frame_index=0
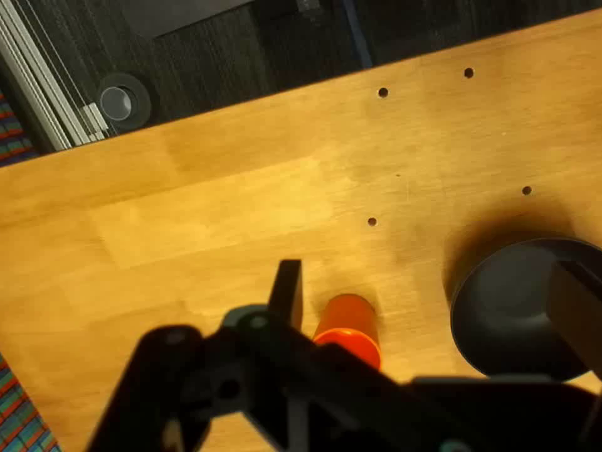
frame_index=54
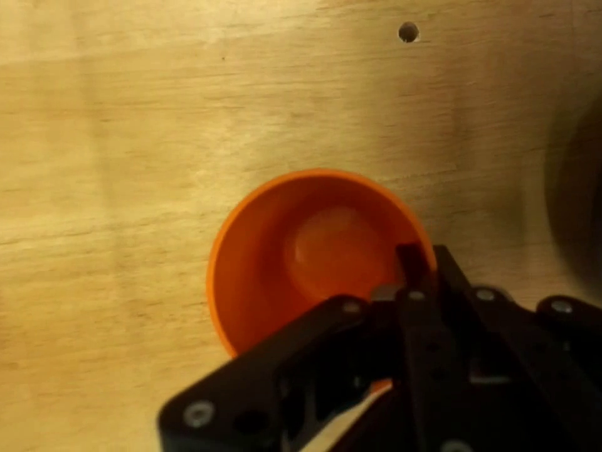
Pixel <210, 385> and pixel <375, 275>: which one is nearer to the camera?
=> pixel <210, 385>
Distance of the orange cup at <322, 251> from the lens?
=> 21.4 centimetres
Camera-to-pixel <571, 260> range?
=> 22.4 centimetres
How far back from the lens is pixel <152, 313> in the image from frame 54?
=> 24.6 centimetres
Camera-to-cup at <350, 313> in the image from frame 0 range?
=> 48.1 centimetres
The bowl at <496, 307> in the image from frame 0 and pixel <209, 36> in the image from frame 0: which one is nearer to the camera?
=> the bowl at <496, 307> in the image from frame 0
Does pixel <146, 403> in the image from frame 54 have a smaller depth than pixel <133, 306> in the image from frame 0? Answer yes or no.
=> yes
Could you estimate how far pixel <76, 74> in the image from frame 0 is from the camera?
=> 130.4 centimetres
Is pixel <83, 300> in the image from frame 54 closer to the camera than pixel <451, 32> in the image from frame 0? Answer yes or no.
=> yes
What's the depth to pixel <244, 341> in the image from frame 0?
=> 11.1 centimetres
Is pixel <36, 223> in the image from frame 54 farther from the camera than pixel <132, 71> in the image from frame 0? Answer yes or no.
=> no
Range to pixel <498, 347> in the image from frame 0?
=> 49.1 centimetres
